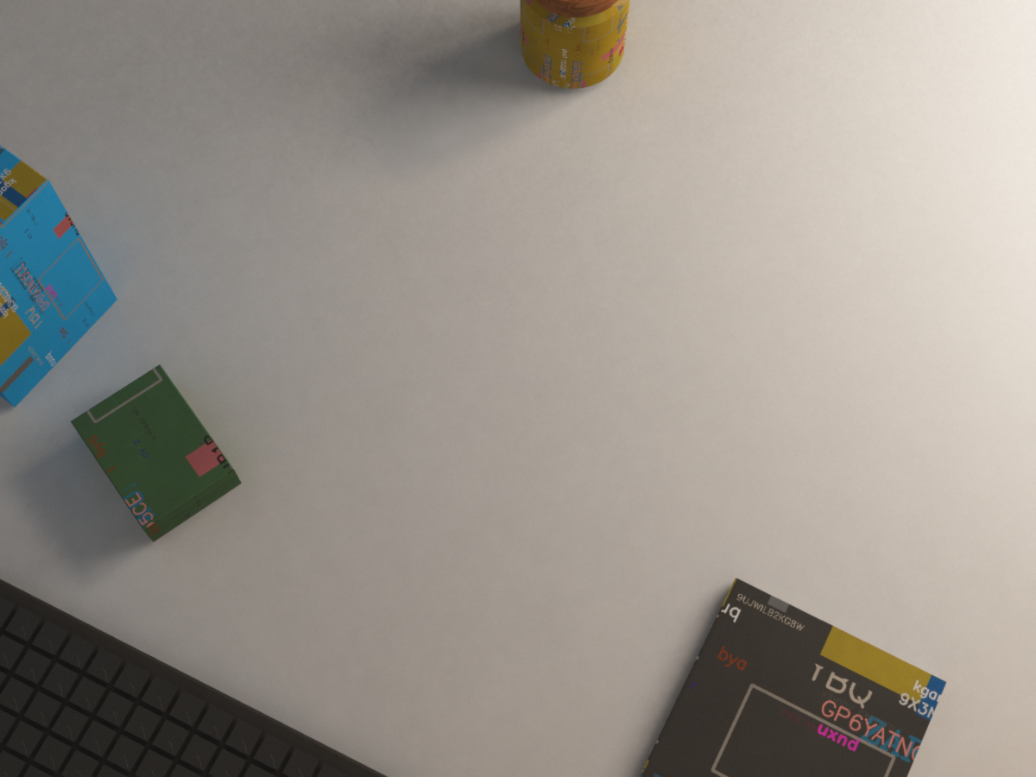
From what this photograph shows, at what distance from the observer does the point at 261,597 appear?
92.6cm

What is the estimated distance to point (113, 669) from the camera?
0.89 m

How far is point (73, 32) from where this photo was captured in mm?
1082

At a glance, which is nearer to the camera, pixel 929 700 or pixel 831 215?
pixel 929 700

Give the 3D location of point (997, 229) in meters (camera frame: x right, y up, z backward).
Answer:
(0.325, 0.108, -1.021)

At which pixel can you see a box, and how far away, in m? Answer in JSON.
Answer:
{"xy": [156, 452], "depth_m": 0.931}

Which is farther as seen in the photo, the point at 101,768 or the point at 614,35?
the point at 614,35

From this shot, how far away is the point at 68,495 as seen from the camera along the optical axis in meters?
0.95

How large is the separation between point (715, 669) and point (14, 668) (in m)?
0.42

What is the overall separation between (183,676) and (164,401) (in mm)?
172

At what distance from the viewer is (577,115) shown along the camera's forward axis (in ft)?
3.46

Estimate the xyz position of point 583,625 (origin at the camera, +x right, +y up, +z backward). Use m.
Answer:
(0.040, -0.145, -0.919)

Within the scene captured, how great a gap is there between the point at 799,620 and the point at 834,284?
9.23 inches

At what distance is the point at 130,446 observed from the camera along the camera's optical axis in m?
0.93

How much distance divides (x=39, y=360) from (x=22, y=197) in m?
0.15

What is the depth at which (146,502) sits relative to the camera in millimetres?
919

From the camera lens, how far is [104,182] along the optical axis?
1035 mm

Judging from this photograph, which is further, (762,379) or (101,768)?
(762,379)
